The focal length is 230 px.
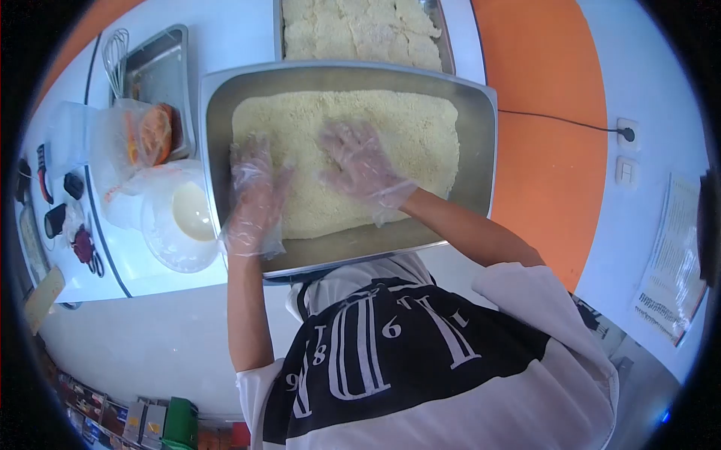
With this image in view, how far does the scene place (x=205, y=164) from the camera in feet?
0.836

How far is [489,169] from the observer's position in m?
0.422

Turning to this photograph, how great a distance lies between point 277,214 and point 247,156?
0.113 metres

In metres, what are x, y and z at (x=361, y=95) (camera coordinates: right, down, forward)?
(-0.006, -0.262, 0.403)

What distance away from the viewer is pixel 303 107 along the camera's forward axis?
0.378 meters

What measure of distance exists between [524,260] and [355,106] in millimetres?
409

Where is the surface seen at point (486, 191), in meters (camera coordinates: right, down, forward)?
(0.260, -0.078, 0.441)

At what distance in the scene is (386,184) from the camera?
0.401 meters

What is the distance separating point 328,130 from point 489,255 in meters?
0.350

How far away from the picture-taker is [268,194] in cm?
30.9

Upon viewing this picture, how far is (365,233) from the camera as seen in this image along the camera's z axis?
1.458 ft

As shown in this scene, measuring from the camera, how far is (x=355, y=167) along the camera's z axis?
0.380m

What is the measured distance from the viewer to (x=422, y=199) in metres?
0.369

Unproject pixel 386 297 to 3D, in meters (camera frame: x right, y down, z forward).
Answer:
(0.032, 0.104, 0.330)

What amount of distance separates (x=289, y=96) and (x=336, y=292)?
39.9 centimetres

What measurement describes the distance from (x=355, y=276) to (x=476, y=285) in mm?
266

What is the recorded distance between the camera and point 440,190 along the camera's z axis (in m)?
0.535

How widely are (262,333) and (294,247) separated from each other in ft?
0.531
